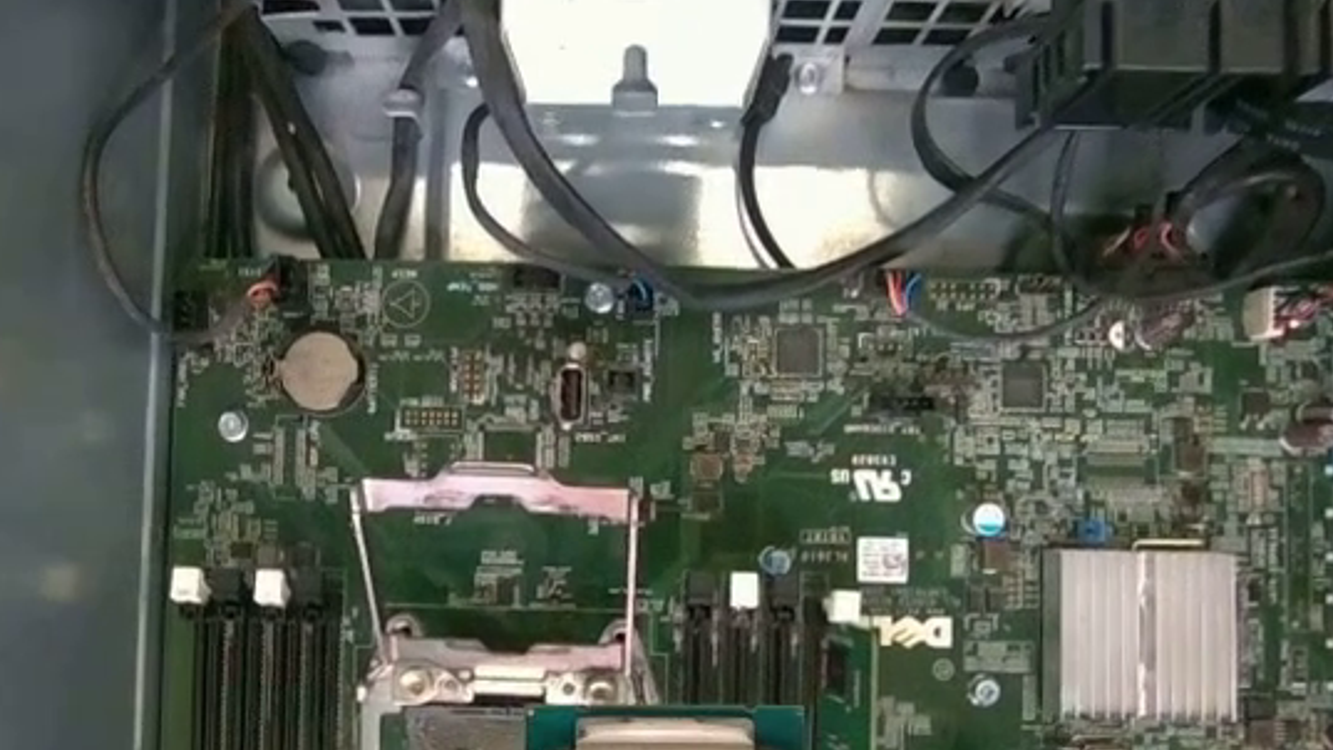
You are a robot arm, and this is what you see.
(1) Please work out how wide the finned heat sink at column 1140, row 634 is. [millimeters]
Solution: about 46 mm
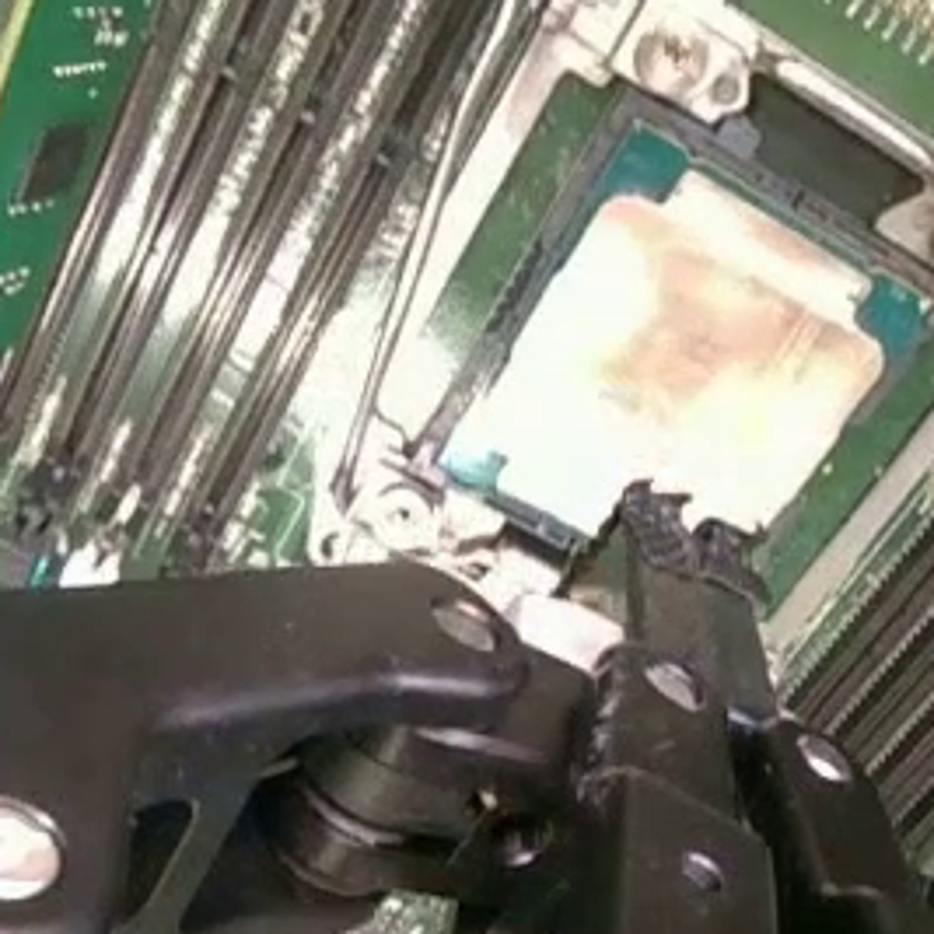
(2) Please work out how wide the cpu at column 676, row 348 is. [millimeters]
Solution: about 43 mm
